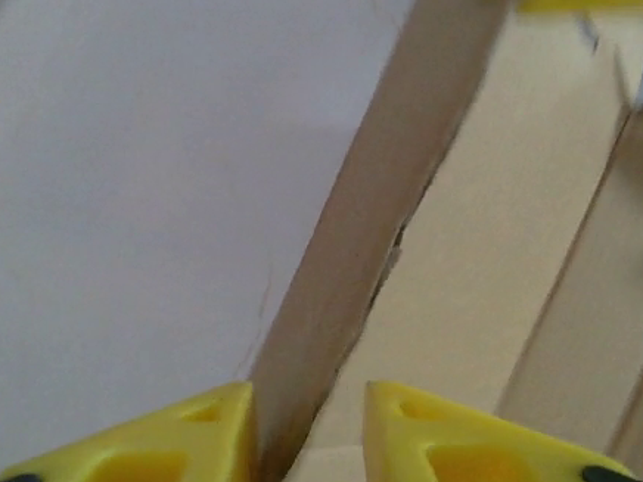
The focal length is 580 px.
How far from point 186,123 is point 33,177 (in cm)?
11.7

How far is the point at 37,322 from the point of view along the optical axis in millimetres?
353

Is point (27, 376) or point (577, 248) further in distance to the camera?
point (27, 376)

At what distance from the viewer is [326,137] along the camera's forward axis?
308 mm

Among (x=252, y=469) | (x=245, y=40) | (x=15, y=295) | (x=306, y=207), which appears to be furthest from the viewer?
(x=15, y=295)

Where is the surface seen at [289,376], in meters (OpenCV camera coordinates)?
(-0.005, 0.023, 0.099)

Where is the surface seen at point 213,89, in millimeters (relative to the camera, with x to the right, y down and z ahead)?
(-64, -89, 333)

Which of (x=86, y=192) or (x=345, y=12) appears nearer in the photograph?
(x=345, y=12)

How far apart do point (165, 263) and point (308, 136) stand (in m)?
0.109

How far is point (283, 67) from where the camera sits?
0.320 m

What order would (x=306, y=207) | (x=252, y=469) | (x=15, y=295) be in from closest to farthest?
1. (x=252, y=469)
2. (x=306, y=207)
3. (x=15, y=295)

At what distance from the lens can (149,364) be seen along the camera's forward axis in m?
0.326

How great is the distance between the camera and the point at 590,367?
0.832ft

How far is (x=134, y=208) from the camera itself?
0.340 meters

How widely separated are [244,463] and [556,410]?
0.212 metres

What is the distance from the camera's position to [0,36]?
393 mm

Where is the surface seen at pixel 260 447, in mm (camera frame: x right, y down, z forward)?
(-10, 34, 97)

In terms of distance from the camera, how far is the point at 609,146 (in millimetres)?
249

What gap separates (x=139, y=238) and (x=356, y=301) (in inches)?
10.73

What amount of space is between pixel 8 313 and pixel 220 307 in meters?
0.151

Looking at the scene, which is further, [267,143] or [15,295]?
[15,295]

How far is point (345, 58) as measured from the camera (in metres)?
0.309

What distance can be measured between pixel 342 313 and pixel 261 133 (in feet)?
0.797
